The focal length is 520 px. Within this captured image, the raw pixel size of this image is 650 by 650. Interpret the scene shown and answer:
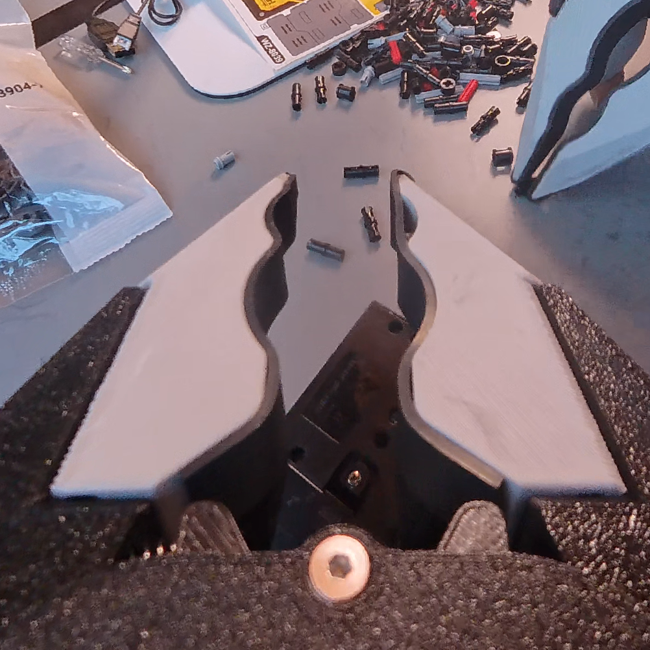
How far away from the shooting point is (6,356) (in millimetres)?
224

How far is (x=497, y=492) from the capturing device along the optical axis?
2.69 inches

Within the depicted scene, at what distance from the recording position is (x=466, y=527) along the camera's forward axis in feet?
0.21

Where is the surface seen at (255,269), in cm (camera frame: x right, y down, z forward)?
(-1.3, -1.2, 9.9)

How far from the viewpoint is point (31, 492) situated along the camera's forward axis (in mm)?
69

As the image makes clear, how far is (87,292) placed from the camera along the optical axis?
230 millimetres

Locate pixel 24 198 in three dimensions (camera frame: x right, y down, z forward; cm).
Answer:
(-13.3, -5.9, 23.3)

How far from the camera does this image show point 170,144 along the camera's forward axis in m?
0.26

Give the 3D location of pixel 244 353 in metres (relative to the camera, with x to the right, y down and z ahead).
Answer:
(-0.012, 0.003, 0.084)

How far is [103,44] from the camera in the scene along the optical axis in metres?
0.29

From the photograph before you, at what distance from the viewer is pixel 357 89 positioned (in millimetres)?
251

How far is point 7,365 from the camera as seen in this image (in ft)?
0.73
